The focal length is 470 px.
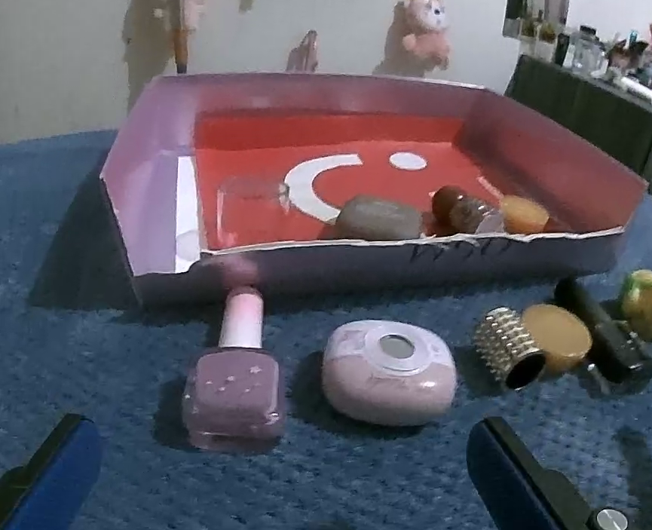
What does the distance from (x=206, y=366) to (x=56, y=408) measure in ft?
0.211

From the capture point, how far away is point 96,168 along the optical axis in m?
0.342

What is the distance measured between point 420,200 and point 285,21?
1149 mm

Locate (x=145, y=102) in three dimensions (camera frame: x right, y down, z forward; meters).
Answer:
(-0.124, -0.116, 0.295)

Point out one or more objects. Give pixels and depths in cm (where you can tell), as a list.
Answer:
- tray (150, 171)
- orange disc (558, 338): 19.6 cm

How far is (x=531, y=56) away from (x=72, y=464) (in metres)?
1.732

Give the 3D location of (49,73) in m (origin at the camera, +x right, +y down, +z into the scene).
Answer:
(-0.808, -0.590, 1.130)

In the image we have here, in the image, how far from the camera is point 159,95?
1.145 ft

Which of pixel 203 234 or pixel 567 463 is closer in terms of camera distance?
pixel 567 463

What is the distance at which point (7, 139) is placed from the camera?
3.899 feet

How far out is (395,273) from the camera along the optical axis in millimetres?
224

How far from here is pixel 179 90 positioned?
354 millimetres

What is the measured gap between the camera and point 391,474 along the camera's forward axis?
0.150 m

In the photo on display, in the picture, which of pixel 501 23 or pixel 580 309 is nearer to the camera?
pixel 580 309

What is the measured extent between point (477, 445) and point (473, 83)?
163.6 cm

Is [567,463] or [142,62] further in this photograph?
[142,62]

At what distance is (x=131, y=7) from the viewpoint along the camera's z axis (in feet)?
3.612

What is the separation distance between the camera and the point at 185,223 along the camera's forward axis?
277mm
